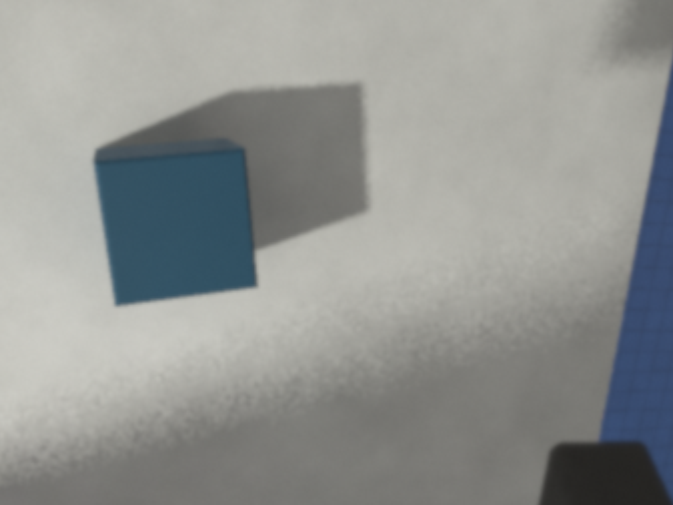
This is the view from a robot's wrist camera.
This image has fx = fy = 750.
closest to cam between pixel x=27, y=229 and pixel x=547, y=119? Answer: pixel x=27, y=229
Tell me if pixel x=575, y=153 is nearer to the camera than 10 cm. (yes/no) Answer: no
Which of these two is further from the camera: pixel x=577, y=245, the cube seen at x=175, y=219? Answer: pixel x=577, y=245
What's the depth to pixel x=583, y=21? [cm] Answer: 25.0 cm
how far away is pixel x=559, y=399 from the camera in this shot
[cm] Answer: 28.1 cm
